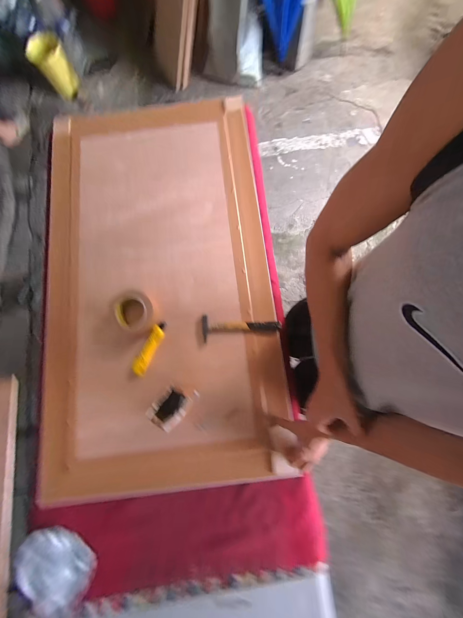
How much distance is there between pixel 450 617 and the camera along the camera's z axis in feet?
3.550

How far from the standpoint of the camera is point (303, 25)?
5.013 feet

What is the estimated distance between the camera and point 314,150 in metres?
1.569

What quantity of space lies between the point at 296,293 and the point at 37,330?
1757 millimetres

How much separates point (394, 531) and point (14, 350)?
8.430 feet

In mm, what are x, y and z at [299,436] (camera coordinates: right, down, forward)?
(148, 278, 482)

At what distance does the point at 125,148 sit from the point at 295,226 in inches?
43.83

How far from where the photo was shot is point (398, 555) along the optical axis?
44.95 inches

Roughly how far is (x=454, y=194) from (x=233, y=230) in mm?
546

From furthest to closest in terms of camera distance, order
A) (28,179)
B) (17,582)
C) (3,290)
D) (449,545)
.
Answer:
(28,179), (3,290), (449,545), (17,582)

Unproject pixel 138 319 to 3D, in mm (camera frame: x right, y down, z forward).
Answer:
(-249, 29, 589)

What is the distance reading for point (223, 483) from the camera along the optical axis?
1.741ft

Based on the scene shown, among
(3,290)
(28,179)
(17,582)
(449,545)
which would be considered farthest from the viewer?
(28,179)

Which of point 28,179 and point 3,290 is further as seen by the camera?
point 28,179

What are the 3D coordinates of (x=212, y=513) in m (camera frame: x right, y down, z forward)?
(-0.049, 0.522, 0.564)

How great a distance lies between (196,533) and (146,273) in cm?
67.2

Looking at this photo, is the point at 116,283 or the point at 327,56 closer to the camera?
the point at 116,283

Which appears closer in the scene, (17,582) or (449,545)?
(17,582)

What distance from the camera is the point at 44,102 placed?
1.741m

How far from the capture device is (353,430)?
36.6cm

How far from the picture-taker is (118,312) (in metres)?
0.571

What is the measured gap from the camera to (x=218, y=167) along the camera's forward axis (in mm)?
692

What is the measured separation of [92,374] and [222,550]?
526 millimetres
